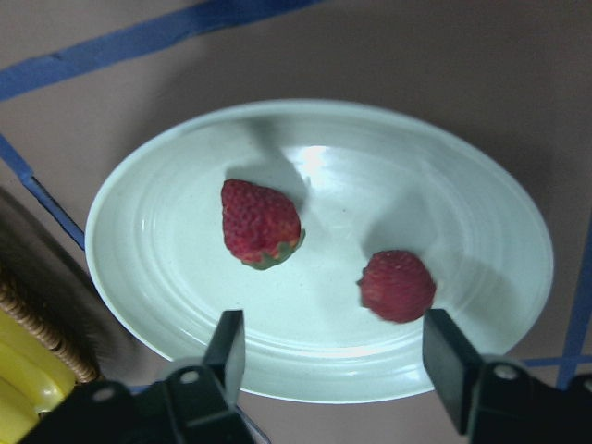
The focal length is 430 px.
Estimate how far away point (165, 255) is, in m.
0.203
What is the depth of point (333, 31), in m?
0.135
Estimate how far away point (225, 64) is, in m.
0.145
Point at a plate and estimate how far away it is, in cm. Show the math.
Location: (480, 230)
Endpoints: (86, 242), (552, 261)
Span in the image = sqrt((552 - 86)**2 + (261 - 242)**2) = 466 px
Actual span ~ 18.4 cm
Depth = focal length * actual span / span in the image = 430 * 18.4 / 466 = 17.0 cm
